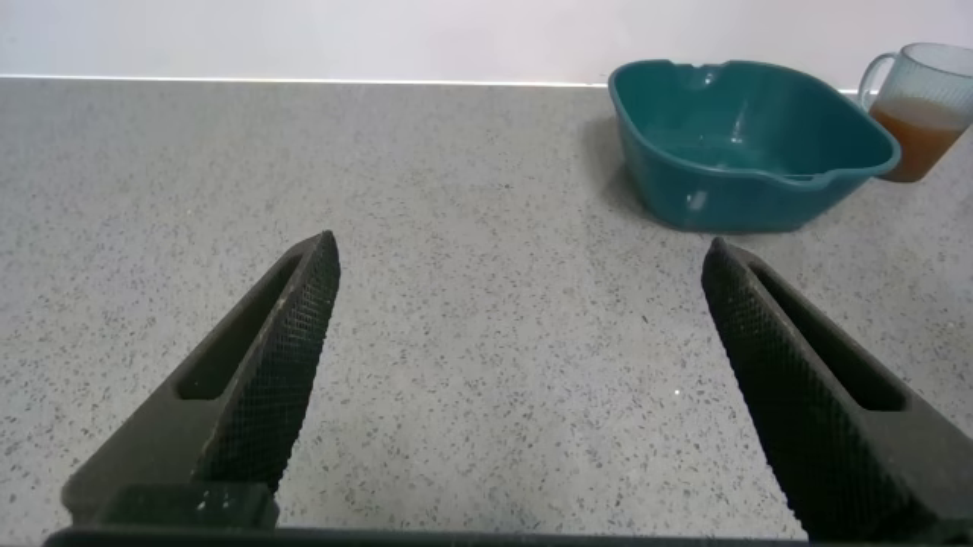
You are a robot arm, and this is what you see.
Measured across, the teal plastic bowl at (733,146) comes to 0.21 m.
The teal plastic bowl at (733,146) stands 0.08 m high.
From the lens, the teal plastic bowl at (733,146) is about 0.51 m away.
